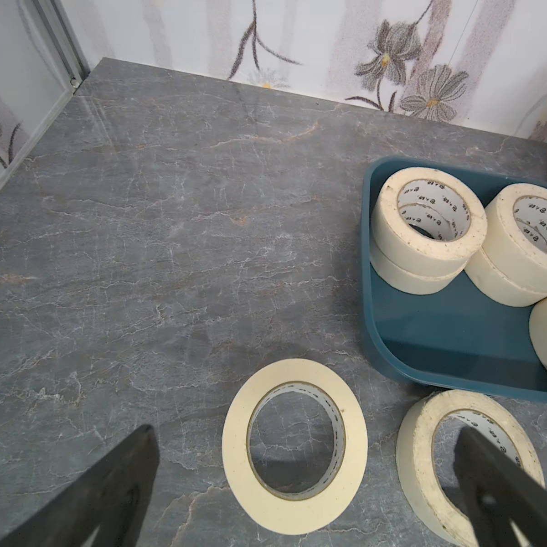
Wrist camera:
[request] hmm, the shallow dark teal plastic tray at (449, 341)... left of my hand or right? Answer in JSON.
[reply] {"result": "right"}
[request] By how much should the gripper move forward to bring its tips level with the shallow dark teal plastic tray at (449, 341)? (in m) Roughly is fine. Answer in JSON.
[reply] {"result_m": 0.20}
